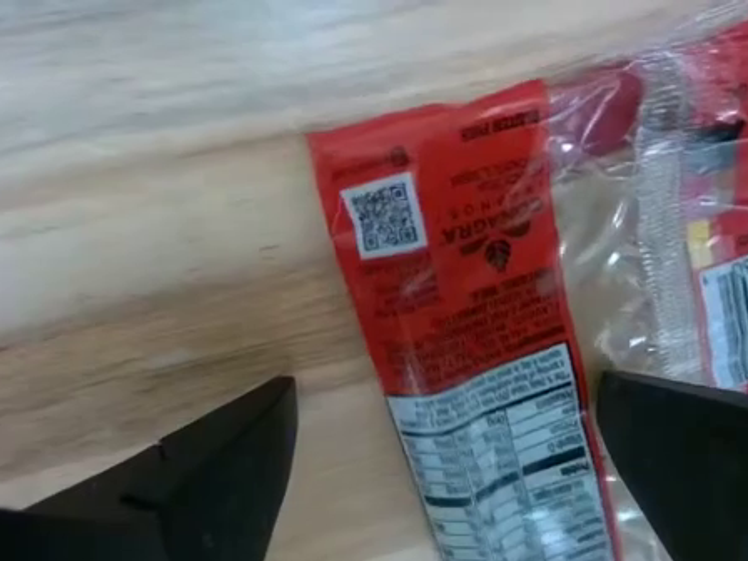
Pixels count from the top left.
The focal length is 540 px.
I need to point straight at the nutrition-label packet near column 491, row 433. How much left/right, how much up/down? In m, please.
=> right by 0.010 meters / down by 0.005 meters
